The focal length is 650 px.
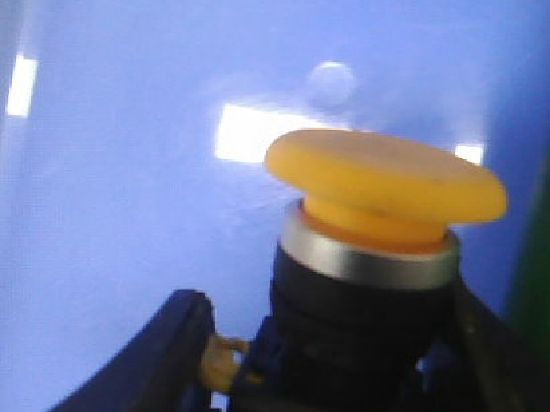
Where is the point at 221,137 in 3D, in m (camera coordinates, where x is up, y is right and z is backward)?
(0.023, -0.018, -0.221)

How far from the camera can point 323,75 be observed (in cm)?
21.3

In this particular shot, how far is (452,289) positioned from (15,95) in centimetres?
17.9

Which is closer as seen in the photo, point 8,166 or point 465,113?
point 465,113

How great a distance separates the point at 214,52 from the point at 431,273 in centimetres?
13.8

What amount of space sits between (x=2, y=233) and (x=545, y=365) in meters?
0.198

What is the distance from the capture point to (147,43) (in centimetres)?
22.5

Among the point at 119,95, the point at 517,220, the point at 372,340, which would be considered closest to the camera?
the point at 372,340

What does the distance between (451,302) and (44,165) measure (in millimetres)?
168

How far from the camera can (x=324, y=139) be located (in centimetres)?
12.0

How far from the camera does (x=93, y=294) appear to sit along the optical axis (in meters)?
0.234

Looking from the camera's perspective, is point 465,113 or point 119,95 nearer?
point 465,113

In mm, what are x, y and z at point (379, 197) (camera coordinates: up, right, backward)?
(1, 17, -104)

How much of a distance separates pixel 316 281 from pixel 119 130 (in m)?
0.143

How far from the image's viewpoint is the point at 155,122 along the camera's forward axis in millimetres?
226

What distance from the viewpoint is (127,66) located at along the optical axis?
22.6 centimetres

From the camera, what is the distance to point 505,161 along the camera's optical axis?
7.87 inches

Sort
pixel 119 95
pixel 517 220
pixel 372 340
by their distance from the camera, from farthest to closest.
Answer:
pixel 119 95
pixel 517 220
pixel 372 340

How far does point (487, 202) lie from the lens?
11.0 centimetres

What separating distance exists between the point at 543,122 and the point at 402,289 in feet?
0.389

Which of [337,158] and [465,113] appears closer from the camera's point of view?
[337,158]

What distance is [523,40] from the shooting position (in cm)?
19.6

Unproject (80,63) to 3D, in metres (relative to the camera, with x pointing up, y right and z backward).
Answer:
(0.049, -0.066, -0.230)
